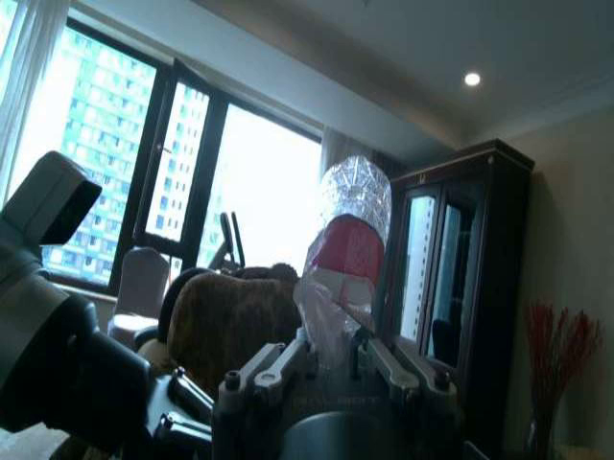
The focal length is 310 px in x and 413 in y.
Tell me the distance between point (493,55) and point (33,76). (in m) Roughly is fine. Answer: ~3.4 m.
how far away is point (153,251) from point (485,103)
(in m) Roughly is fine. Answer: ~2.9 m.
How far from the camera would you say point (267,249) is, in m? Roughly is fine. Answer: ~3.4 m.
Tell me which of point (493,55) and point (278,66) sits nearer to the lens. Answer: Point (493,55).
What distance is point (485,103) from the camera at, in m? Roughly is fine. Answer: ~2.5 m.
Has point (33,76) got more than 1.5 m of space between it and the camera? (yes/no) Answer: Yes.
